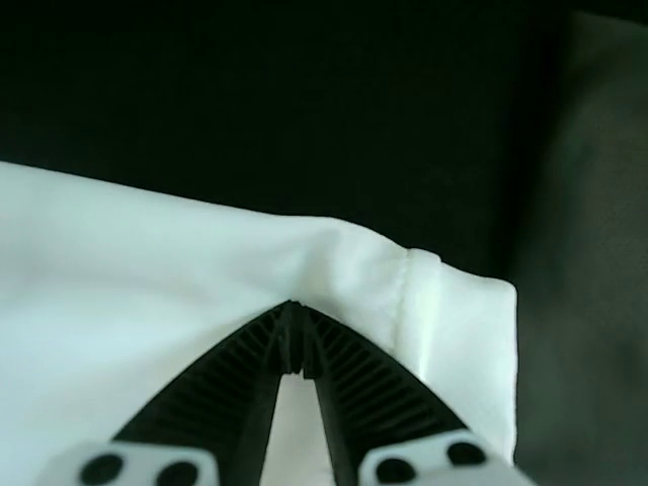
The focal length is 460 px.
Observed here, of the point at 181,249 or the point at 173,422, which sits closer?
the point at 173,422

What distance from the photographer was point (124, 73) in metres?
0.13

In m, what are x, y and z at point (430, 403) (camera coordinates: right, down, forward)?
(0.022, 0.033, 0.090)

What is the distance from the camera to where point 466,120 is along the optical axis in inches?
5.29

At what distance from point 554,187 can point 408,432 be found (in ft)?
0.29

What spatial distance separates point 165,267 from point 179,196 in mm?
21

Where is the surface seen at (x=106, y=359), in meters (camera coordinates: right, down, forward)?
(-0.057, 0.033, 0.123)

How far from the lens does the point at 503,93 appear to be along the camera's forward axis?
0.13 metres

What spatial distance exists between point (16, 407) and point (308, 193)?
9.7 cm

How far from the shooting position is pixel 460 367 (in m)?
0.13

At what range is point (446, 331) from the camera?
0.13 meters

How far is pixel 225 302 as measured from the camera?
0.13 meters

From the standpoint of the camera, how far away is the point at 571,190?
0.434ft

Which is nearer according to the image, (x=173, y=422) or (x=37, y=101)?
(x=173, y=422)

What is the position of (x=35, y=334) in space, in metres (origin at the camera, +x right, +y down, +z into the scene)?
(-0.075, 0.026, 0.122)

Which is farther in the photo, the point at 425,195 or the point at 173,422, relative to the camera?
the point at 425,195

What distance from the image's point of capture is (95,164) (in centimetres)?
13.2

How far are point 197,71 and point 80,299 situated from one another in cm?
7.1

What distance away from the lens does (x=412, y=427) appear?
8.4cm

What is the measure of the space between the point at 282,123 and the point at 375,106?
27mm

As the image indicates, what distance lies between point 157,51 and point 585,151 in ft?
0.41
